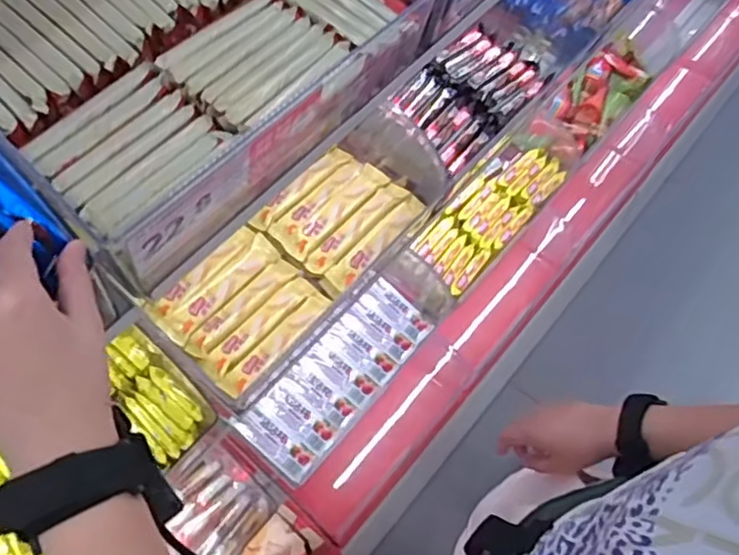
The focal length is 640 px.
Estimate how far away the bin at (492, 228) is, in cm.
103.5
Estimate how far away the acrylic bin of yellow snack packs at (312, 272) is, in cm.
70.7
